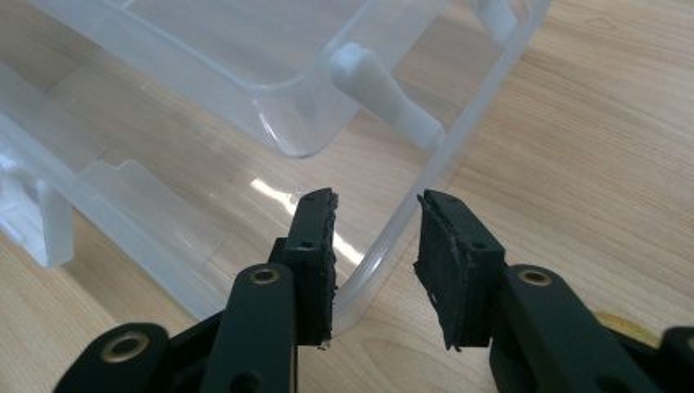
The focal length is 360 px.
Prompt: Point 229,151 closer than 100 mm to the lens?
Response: No

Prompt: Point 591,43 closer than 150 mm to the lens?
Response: No

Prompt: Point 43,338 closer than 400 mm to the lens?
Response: Yes

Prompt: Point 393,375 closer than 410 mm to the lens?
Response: Yes

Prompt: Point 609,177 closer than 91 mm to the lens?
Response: No

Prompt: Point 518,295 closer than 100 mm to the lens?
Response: Yes

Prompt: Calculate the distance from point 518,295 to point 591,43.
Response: 272 mm

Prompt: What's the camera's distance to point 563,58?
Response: 252 mm

